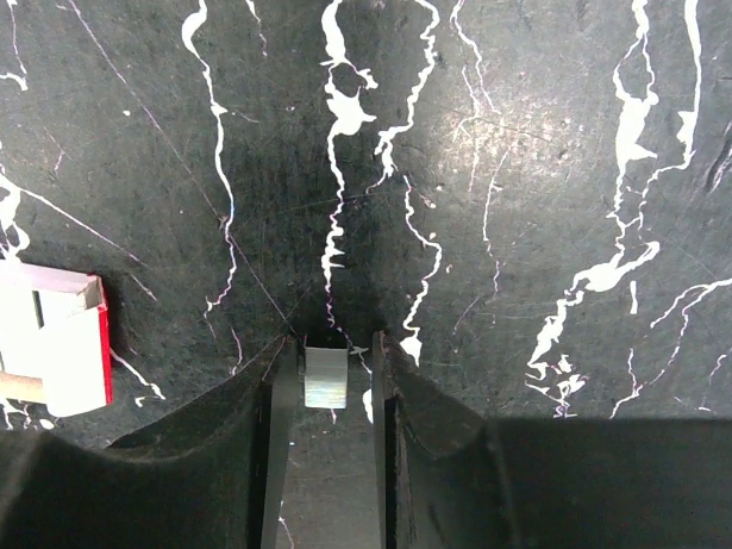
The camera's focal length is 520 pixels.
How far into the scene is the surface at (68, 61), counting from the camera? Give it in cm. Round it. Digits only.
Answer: 11
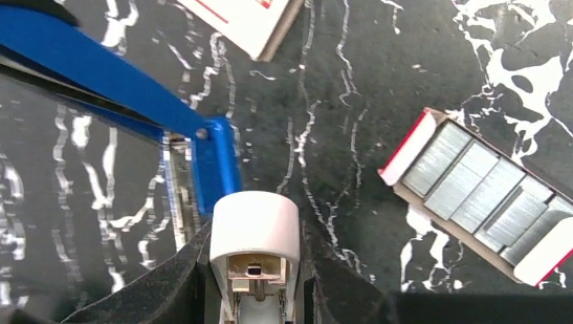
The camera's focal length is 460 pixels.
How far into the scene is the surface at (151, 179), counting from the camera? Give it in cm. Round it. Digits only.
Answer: 28
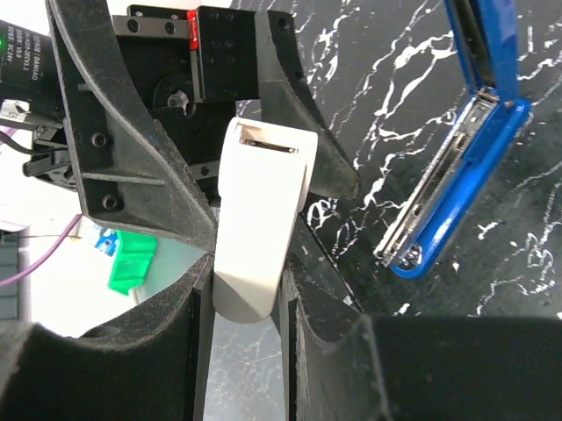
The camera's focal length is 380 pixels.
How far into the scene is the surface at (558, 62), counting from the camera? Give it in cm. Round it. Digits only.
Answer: 24
